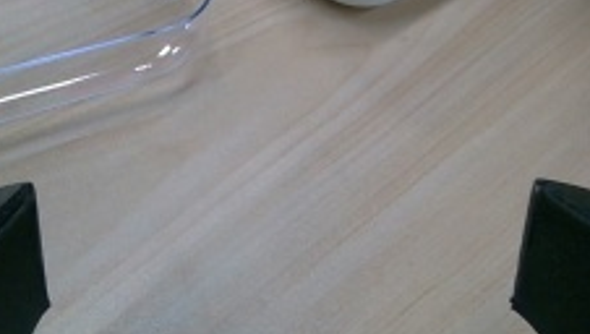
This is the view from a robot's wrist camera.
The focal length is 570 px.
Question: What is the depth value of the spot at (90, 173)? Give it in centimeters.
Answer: 16.0 cm.

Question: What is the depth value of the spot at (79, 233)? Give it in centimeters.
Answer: 15.1 cm.

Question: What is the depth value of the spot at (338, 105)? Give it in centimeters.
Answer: 19.2 cm.

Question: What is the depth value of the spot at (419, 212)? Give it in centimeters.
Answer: 17.7 cm.

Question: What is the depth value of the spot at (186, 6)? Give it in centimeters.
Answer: 20.2 cm.

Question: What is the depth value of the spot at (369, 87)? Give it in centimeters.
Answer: 19.9 cm.

